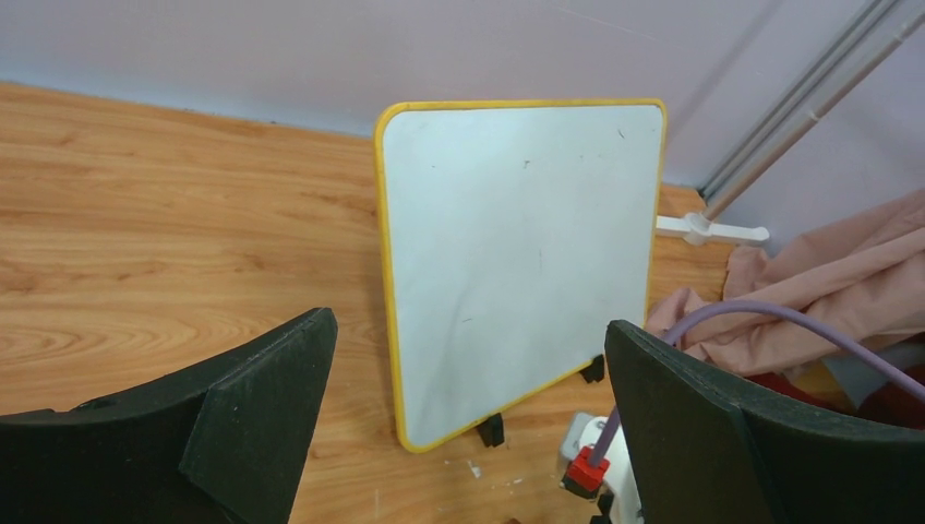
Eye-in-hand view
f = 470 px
Query: Left or right: which way must the jaws travel to line up with the pink cloth at pixel (845, 275)? Answer in a sentence.
Result: To center on the pink cloth at pixel (845, 275), the arm must translate right.
Query: Going 6 in along the direction the fingers point: short of the whiteboard at pixel (518, 180) still? True or false?
Result: True
Query: Does the whiteboard at pixel (518, 180) lie on the left-hand or right-hand side of the gripper? Answer in a sentence.
Result: Relative to the end effector, the whiteboard at pixel (518, 180) falls on the right.
